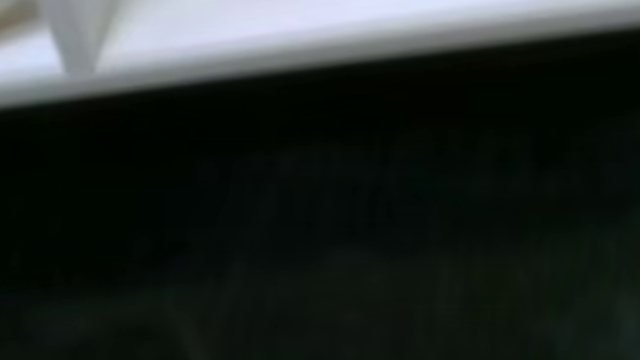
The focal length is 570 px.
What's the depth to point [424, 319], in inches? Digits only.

10.0

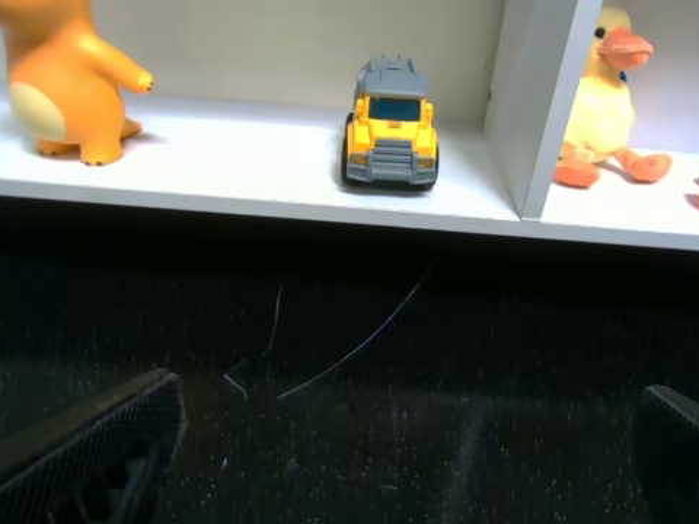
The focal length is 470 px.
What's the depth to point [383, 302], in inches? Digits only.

14.3

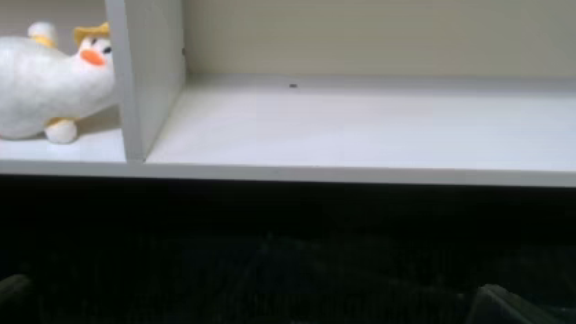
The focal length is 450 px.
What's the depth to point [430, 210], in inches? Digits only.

16.5

